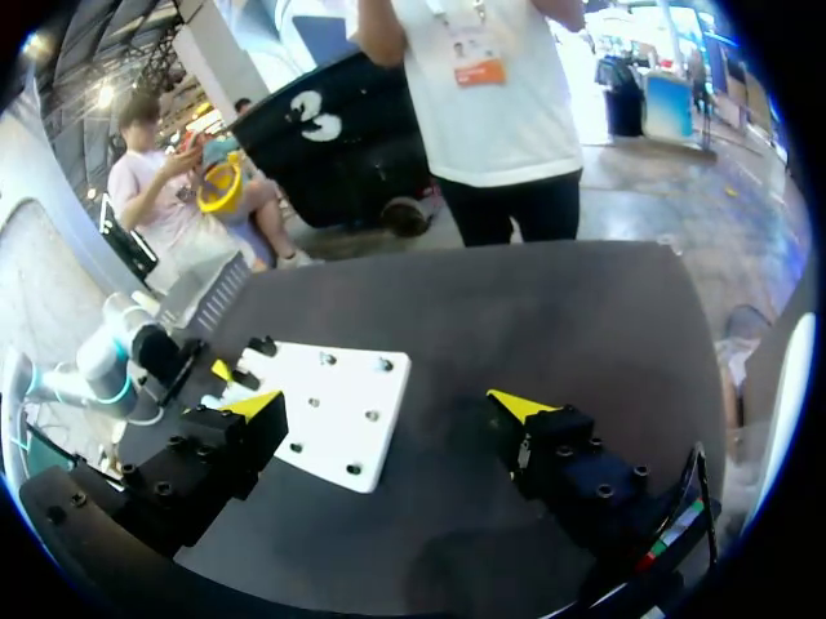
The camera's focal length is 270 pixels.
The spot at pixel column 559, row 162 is 24 millimetres above the table.
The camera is 255 millimetres above the table.
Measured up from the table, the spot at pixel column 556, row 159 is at 32 millimetres.
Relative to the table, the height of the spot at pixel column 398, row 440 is 0 millimetres.
